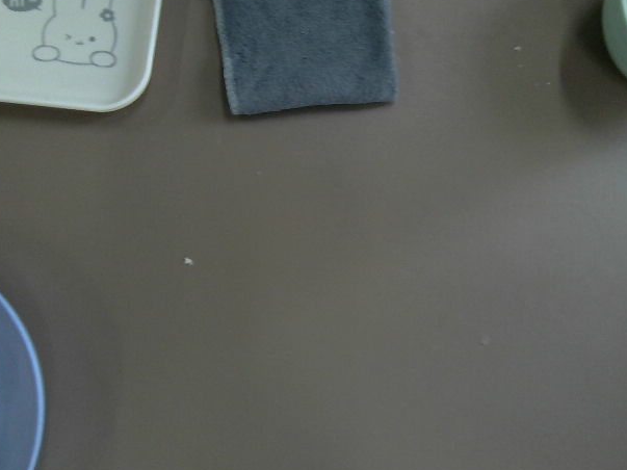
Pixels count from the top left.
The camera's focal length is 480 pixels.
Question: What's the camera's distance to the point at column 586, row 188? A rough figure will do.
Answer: about 35 cm

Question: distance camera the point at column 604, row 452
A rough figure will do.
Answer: about 34 cm

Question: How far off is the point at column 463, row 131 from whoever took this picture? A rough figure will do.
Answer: about 36 cm

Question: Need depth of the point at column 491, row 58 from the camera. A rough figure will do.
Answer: about 36 cm

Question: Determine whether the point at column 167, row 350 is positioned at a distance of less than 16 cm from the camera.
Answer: no

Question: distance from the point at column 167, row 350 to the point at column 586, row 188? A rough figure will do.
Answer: about 33 cm

